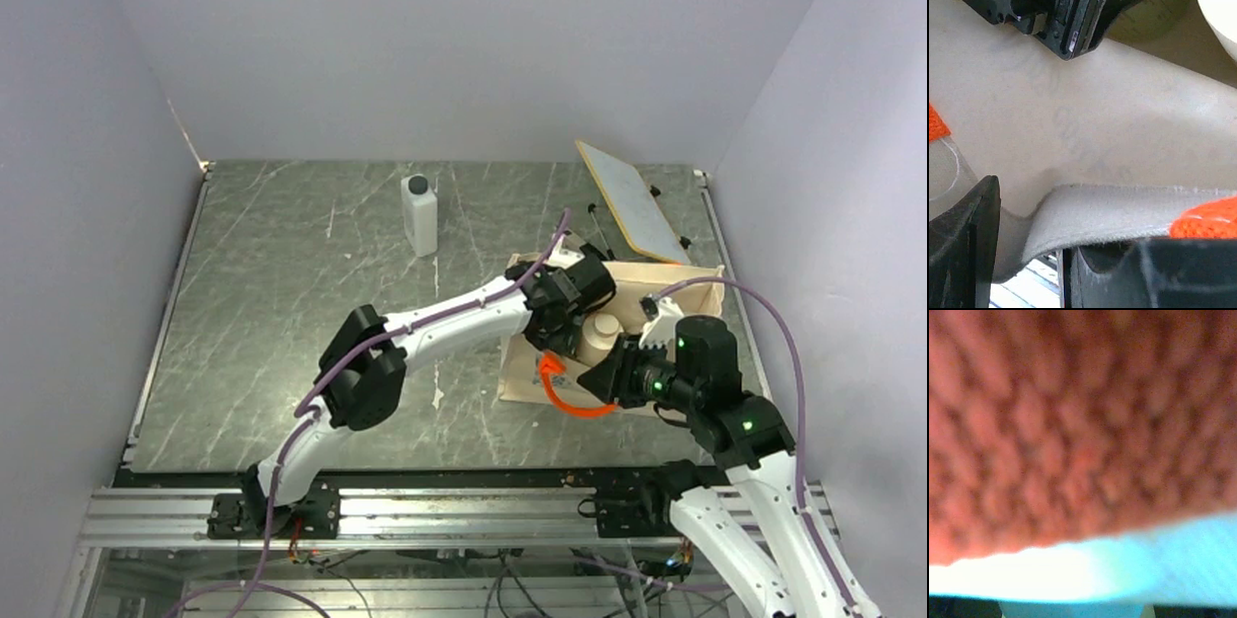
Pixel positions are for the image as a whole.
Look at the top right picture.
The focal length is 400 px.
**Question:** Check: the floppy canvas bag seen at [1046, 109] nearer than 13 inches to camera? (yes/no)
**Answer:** yes

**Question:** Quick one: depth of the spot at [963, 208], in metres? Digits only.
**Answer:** 0.105

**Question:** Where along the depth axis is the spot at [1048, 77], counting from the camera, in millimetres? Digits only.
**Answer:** 189

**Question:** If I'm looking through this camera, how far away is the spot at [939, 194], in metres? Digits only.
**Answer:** 0.148

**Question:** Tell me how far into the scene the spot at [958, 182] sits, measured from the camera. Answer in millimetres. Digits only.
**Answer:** 152

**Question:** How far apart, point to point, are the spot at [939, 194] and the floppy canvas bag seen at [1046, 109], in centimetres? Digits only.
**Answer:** 6.3

